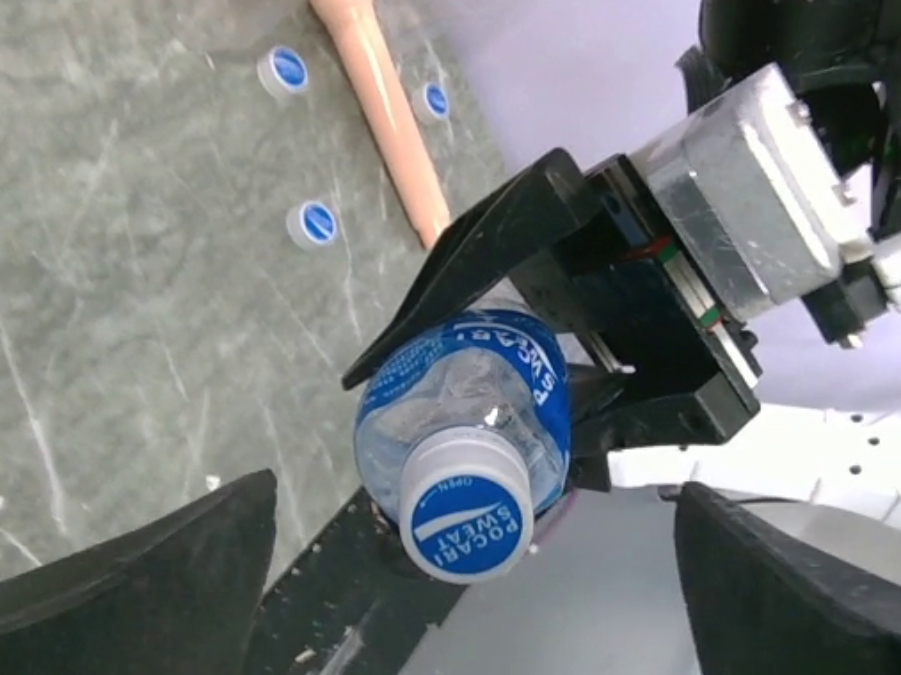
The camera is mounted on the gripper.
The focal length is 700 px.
1. What gripper opening do I need for the white cap near x=466, y=496?
roughly 0.028 m
2. Please tell me whether the white cap near x=466, y=496 or the bottle cap near x=281, y=70 is farther from the camera.
the bottle cap
